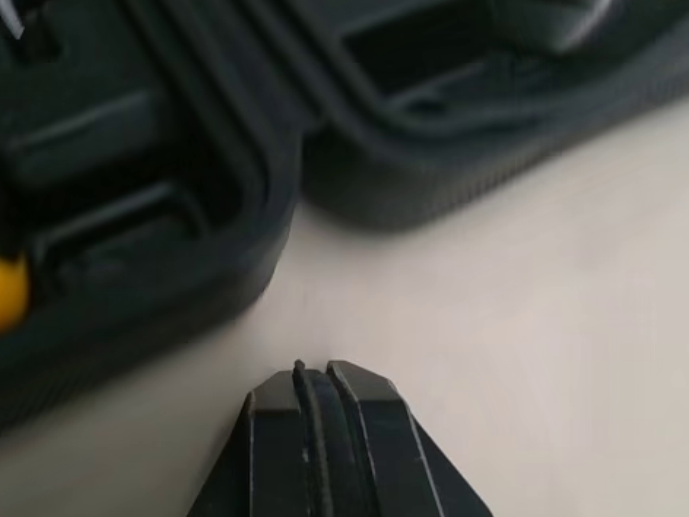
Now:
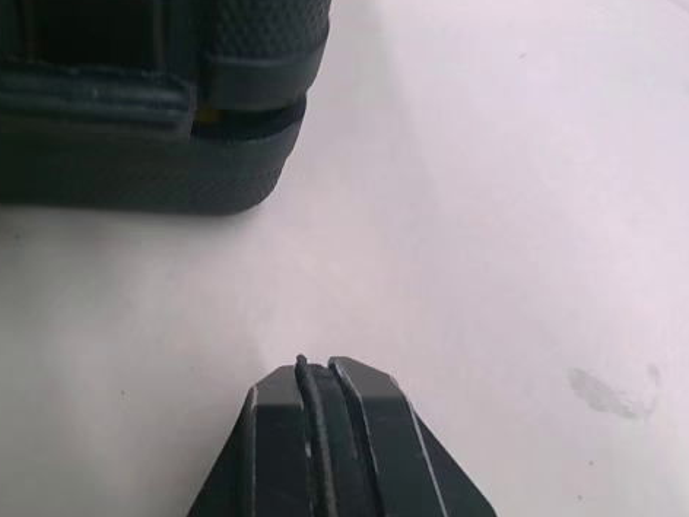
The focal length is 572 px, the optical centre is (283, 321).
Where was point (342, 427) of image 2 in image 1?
on the gripper
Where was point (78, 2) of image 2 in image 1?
moved
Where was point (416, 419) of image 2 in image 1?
on the gripper
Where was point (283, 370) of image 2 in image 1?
on the gripper
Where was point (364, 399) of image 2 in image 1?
on the gripper
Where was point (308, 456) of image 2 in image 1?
on the gripper
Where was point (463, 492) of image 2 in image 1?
on the gripper
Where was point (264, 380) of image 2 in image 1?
on the gripper
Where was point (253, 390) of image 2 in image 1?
on the gripper
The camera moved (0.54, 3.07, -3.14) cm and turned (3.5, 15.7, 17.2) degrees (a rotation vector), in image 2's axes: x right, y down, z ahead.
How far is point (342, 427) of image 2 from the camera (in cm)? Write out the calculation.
Match in image 1: it moves with the camera, so can't triangulate
Depth ≈ 6.9 cm
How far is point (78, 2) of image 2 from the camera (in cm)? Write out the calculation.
Match in image 1: it moved, so can't triangulate
Depth ≈ 7.0 cm
